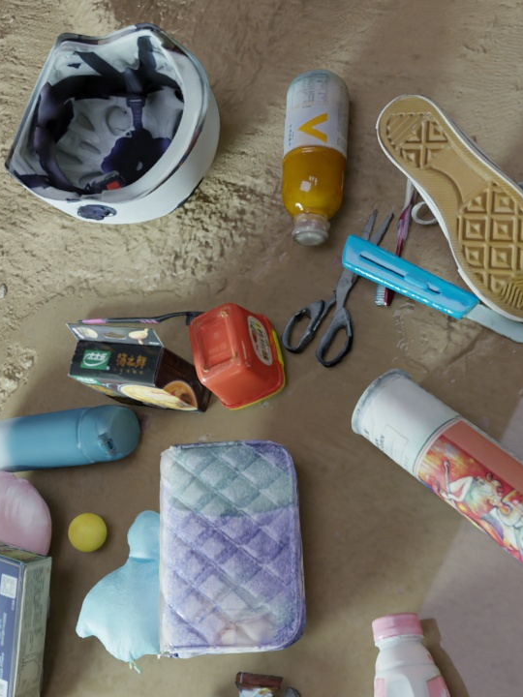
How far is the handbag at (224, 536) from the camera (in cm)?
82.4
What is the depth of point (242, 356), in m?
0.858
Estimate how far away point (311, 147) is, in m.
0.902
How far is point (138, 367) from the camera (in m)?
0.896
